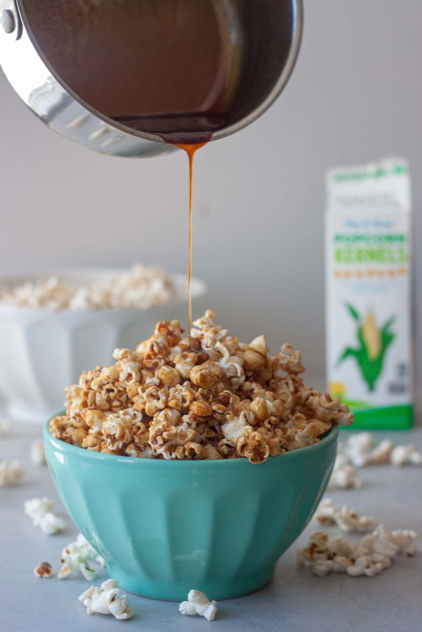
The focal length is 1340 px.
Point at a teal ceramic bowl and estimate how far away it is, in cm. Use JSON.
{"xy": [191, 515], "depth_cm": 68.6}
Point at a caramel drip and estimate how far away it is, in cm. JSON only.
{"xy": [191, 154], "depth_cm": 80.8}
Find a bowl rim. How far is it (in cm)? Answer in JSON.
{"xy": [185, 461], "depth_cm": 67.6}
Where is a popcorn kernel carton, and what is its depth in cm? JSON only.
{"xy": [371, 292], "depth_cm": 105.9}
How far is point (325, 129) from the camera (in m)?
1.215
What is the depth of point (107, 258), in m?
1.257
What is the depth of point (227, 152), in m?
1.225
